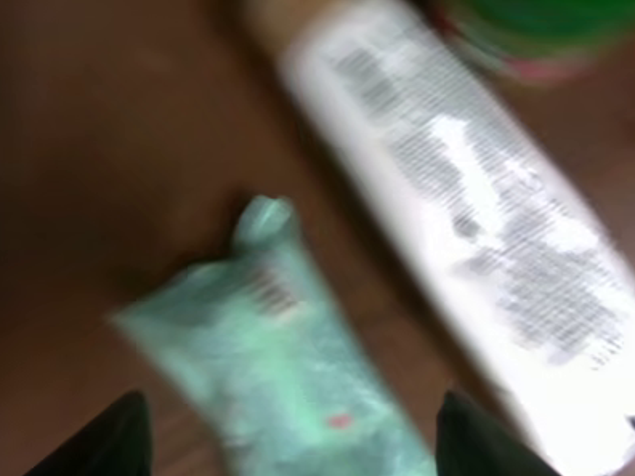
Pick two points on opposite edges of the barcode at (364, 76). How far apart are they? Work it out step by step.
Actual size ≈ 2.3 cm
Edge pixels: (349, 54), (387, 110)
Apparent size = √((387 - 349)² + (110 - 54)²) = 68 px
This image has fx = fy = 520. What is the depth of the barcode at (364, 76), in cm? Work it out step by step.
Depth = focal length · actual size / apparent size = 520 · 2.3 / 68 = 17.6 cm
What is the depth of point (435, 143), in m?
0.18
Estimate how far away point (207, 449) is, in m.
0.23
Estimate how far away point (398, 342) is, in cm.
21.4
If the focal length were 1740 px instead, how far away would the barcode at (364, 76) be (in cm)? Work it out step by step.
Depth = focal length · actual size / apparent size = 1740 · 2.3 / 68 = 58.9 cm
